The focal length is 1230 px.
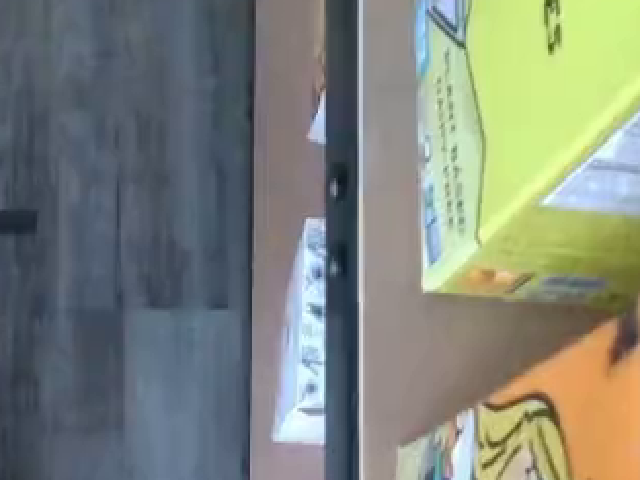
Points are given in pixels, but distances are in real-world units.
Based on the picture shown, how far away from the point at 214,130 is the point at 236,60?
66 mm

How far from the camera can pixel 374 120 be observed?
29.1cm

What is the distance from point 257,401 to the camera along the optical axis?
0.927 metres

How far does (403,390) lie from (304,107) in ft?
2.405

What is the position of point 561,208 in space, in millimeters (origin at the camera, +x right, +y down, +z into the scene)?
(41, -5, 211)

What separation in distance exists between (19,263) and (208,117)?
0.648ft

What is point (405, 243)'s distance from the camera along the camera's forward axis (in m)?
0.282

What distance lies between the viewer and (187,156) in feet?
3.444

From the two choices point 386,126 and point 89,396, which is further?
point 89,396

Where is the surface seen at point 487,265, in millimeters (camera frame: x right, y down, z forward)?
(34, 5, 250)

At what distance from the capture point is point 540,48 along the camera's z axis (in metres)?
0.200

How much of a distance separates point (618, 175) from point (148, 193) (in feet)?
2.838

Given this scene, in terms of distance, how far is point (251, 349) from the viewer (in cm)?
100.8

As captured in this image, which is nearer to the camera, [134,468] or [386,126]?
[386,126]

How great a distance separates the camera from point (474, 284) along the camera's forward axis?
26.6cm

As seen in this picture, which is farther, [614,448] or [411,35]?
[411,35]

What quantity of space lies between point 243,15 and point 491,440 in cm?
93.8

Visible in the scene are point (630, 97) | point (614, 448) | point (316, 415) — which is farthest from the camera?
point (316, 415)

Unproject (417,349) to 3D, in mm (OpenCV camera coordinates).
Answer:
(22, 24, 276)

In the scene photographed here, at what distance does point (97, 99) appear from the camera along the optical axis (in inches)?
41.56

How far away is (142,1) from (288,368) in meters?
0.418

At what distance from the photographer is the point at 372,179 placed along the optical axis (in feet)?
0.942

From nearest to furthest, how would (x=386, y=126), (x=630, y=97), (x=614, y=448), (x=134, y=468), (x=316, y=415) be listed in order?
(x=614, y=448) < (x=630, y=97) < (x=386, y=126) < (x=316, y=415) < (x=134, y=468)
